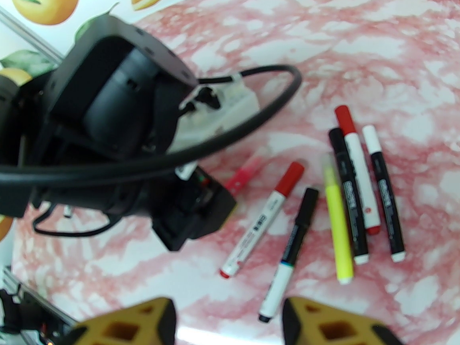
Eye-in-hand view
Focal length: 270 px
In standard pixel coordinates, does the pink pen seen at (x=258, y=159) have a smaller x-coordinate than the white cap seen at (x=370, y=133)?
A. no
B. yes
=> B
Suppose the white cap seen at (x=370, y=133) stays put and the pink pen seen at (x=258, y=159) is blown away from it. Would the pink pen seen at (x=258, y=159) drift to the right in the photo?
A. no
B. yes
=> A
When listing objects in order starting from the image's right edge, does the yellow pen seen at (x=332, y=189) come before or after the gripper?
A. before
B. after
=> A
